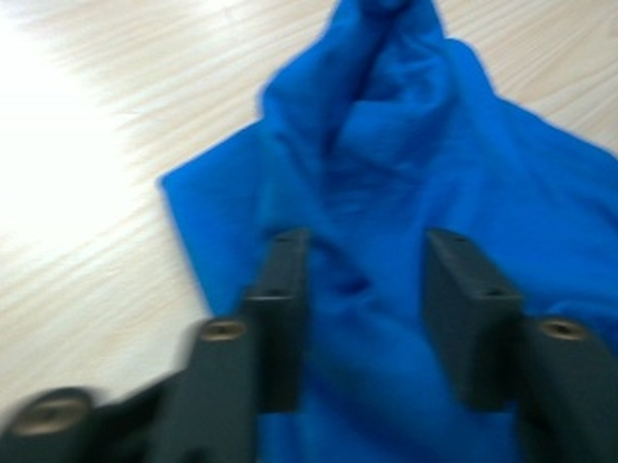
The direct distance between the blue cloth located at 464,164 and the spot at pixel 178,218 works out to 113 millimeters.
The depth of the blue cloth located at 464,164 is 164 millimeters.
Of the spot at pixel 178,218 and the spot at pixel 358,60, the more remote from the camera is the spot at pixel 358,60.
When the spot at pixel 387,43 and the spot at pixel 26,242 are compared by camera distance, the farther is the spot at pixel 387,43.
